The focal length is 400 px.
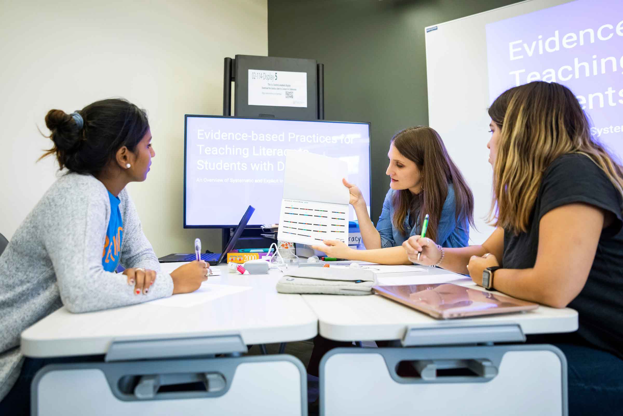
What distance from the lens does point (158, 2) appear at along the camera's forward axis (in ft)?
9.14

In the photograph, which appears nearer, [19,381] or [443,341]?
[443,341]

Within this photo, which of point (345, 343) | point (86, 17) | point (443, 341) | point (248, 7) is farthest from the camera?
point (248, 7)

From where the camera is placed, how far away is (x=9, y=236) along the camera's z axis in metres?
2.06

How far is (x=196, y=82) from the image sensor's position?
9.91ft

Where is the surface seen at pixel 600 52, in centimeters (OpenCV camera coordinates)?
(157, -84, 219)

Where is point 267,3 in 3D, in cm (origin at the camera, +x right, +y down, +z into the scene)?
(-39, -181, 358)

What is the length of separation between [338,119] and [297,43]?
2.52 ft

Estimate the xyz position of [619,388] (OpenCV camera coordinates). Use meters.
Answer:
(0.65, 0.38, 0.85)

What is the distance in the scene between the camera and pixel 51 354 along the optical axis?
2.31ft

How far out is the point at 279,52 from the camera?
352cm

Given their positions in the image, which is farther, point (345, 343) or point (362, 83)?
point (362, 83)

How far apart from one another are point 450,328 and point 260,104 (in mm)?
2385

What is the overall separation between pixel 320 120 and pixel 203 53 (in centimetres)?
107

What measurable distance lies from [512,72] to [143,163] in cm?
225

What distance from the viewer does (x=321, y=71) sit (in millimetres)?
2971

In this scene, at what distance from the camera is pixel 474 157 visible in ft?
8.55

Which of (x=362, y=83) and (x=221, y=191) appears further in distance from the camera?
(x=362, y=83)

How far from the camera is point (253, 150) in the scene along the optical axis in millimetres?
2756

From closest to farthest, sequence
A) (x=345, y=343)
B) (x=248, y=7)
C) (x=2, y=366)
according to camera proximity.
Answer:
(x=2, y=366) → (x=345, y=343) → (x=248, y=7)

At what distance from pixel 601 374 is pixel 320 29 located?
3.17 metres

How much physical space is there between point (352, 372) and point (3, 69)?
2309 mm

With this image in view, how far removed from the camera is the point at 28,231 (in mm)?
980
